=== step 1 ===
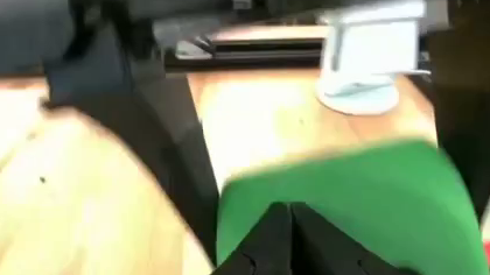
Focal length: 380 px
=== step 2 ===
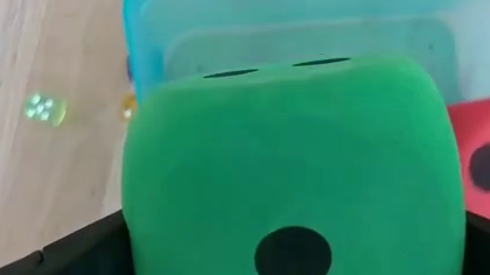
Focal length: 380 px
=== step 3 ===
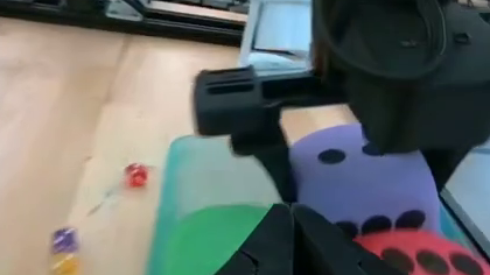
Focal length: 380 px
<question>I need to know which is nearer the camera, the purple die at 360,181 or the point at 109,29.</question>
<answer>The purple die at 360,181</answer>
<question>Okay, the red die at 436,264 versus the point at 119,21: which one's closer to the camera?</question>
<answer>The red die at 436,264</answer>
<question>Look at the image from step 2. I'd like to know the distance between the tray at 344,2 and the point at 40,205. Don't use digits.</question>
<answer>One hundred ninety-six millimetres</answer>
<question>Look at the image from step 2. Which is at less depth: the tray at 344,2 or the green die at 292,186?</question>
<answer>The green die</answer>
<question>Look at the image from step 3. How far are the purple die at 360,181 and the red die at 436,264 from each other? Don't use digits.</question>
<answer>Fifty-six millimetres</answer>
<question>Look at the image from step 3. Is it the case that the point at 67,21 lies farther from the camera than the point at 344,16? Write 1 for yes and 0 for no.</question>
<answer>1</answer>
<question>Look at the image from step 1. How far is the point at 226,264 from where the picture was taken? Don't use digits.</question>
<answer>Sixty-eight millimetres</answer>
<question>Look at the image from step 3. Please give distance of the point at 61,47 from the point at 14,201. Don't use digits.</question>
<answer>Two hundred seventy-nine millimetres</answer>
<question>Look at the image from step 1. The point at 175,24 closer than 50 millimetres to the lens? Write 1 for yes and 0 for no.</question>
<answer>0</answer>
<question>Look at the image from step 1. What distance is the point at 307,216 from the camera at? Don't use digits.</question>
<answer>Ninety-four millimetres</answer>
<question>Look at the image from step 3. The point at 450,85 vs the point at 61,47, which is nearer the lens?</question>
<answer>The point at 450,85</answer>
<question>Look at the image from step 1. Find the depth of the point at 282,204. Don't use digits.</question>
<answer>One hundred three millimetres</answer>
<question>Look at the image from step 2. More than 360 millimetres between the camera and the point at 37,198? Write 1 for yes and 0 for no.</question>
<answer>0</answer>
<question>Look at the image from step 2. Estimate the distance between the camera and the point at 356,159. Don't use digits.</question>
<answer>Seventy-five millimetres</answer>
